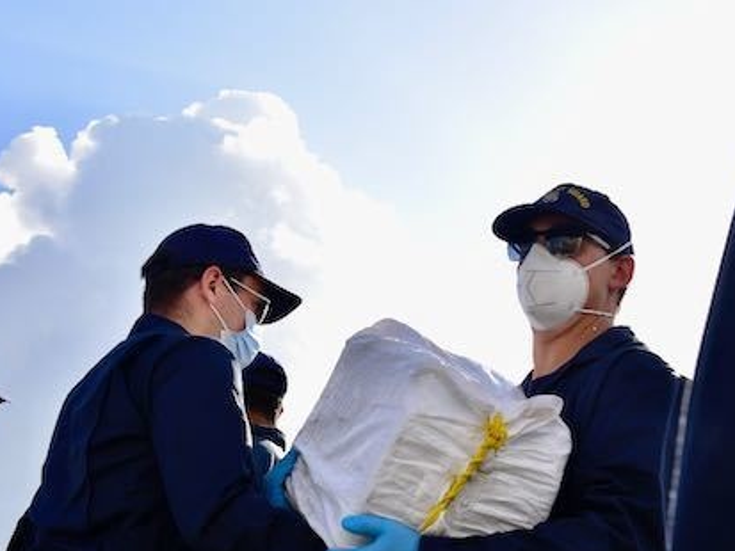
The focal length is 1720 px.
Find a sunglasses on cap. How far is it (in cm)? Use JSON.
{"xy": [554, 244], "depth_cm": 306.7}
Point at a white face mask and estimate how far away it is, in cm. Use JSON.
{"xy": [554, 288], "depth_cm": 304.1}
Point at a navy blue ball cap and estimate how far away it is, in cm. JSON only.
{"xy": [221, 256], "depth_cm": 317.2}
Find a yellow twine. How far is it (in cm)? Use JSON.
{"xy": [470, 468], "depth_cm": 253.2}
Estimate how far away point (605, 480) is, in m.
2.616
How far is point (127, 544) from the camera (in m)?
2.785
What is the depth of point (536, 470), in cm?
254.6
